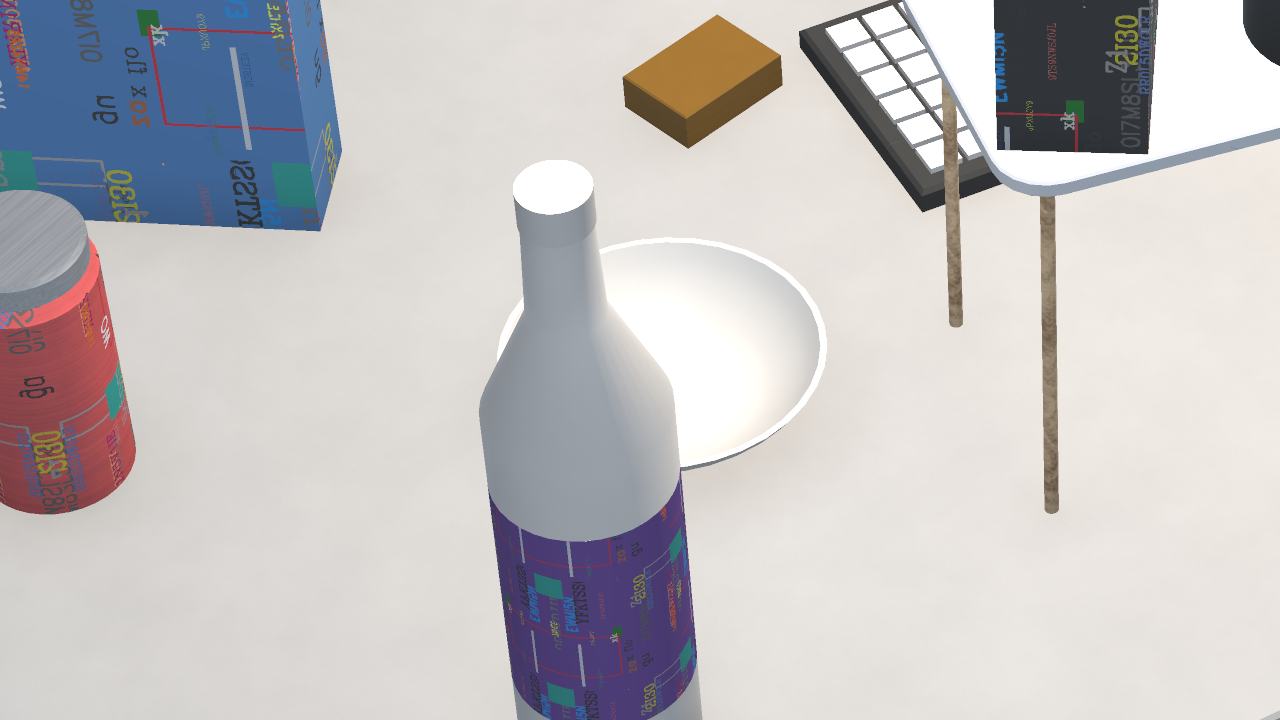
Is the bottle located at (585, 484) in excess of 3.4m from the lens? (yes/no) No
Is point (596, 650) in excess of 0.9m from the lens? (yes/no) Yes
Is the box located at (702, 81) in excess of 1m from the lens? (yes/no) Yes
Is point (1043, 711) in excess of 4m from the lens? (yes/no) No
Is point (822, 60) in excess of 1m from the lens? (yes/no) Yes
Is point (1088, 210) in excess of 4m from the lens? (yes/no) No
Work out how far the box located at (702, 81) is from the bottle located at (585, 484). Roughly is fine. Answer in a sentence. The estimated distance from the bottle located at (585, 484) to the box located at (702, 81) is 0.4m.
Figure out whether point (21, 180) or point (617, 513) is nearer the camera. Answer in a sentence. In the depth comparison of point (617, 513) and point (21, 180), the closer one is point (617, 513).
